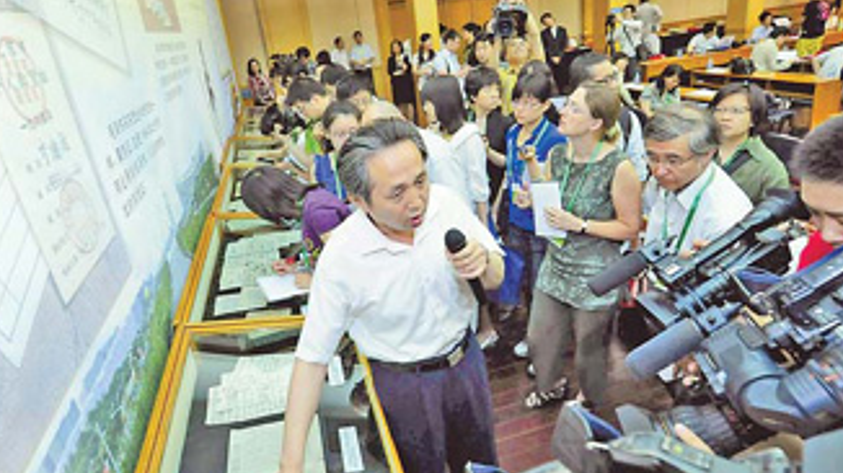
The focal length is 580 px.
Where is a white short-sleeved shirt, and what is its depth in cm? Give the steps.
Location: (394, 288)
Edge pixels: (298, 350), (484, 228)
Apparent size = sqrt((484 - 298)**2 + (350 - 228)**2) = 222 px
Physical size ~ 59.1 cm
Depth = focal length * physical size / apparent size = 580 * 59.1 / 222 = 154.4 cm
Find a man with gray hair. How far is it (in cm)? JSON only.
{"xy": [399, 321], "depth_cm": 158.1}
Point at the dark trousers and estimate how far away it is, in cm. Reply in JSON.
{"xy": [438, 430], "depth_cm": 168.3}
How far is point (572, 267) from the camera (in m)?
2.330
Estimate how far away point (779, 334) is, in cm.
113.1
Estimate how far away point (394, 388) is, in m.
1.653
